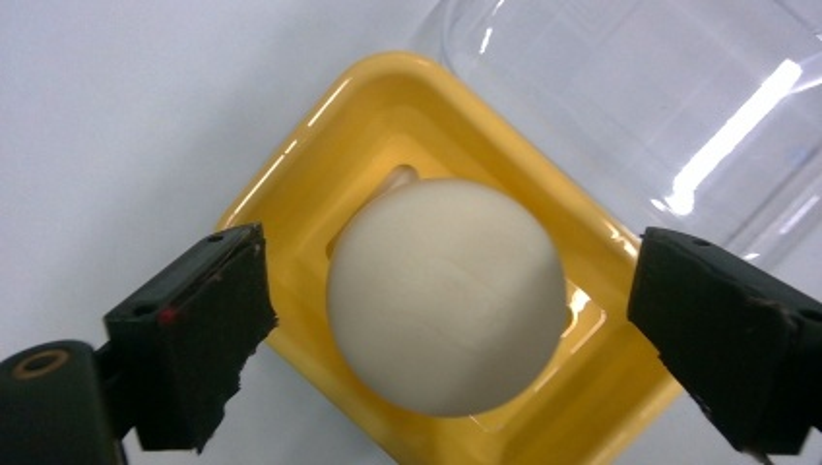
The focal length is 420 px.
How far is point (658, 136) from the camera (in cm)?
14.6
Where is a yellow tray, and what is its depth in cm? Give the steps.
Location: (291, 179)
Endpoints: (349, 416), (564, 174)
Size in the image = √((564 - 349)² + (416 - 174)²) = 324 px
True size ≈ 9.4 cm
Depth = focal length · true size / size in the image = 420 · 9.4 / 324 = 12.2 cm
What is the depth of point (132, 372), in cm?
6.2
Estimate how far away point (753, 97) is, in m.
0.14
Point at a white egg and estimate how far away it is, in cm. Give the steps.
Location: (446, 295)
Endpoints: (392, 402), (497, 193)
Size in the image = √((497 - 392)² + (402 - 193)²) = 234 px
True size ≈ 6.0 cm
Depth = focal length · true size / size in the image = 420 · 6.0 / 234 = 10.8 cm
